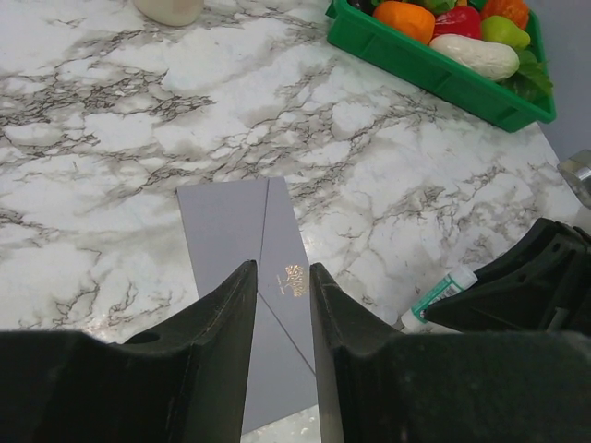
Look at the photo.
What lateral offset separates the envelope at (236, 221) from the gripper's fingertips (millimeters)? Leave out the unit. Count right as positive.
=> -52
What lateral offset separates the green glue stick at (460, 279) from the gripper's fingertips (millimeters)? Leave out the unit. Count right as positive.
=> 143
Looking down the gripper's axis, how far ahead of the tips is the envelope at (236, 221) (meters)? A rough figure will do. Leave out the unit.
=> 0.14
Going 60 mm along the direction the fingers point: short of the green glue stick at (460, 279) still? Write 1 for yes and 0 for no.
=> 1
